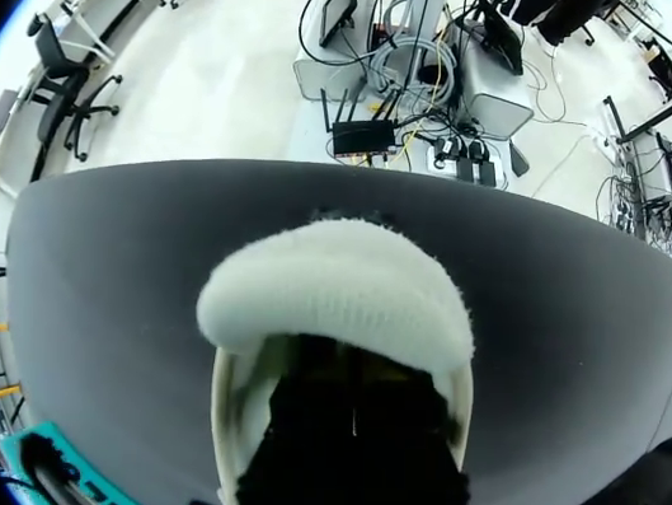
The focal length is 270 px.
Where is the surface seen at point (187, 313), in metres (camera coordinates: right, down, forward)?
(-0.097, 0.039, 0.152)

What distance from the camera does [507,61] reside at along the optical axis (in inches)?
22.71

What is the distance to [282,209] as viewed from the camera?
0.154m

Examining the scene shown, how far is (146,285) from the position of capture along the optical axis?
0.517ft

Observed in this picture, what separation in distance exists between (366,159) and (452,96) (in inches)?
15.56

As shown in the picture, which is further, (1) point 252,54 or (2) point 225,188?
(1) point 252,54

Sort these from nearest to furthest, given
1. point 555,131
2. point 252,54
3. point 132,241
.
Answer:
1. point 132,241
2. point 555,131
3. point 252,54

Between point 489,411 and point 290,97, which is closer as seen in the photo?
point 489,411

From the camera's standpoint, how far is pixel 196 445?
0.143 m

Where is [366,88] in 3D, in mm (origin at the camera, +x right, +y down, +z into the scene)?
(96, -558, 785)

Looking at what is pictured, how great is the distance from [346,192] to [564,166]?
4.389 ft

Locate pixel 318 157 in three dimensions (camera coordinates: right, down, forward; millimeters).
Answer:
(-61, -316, 850)

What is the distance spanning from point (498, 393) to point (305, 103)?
1.016 meters

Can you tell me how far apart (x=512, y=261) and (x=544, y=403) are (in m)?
0.112

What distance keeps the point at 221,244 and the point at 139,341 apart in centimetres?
10.7

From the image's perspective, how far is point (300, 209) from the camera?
0.153 m

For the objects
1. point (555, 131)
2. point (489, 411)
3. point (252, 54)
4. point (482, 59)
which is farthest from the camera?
point (252, 54)

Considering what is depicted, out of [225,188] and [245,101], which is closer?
[225,188]

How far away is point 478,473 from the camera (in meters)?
0.124

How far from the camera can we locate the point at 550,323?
0.432 feet

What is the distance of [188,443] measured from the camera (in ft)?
0.472

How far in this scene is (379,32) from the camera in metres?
0.734

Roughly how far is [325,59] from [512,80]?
59.7 cm
